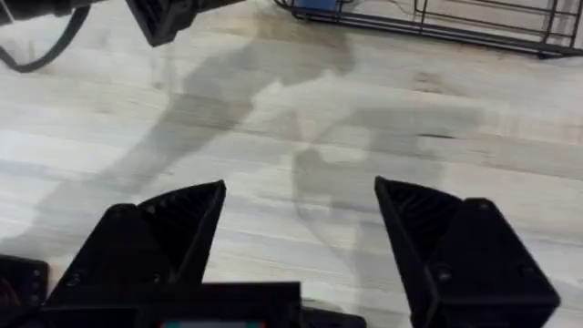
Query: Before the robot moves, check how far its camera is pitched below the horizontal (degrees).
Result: 83
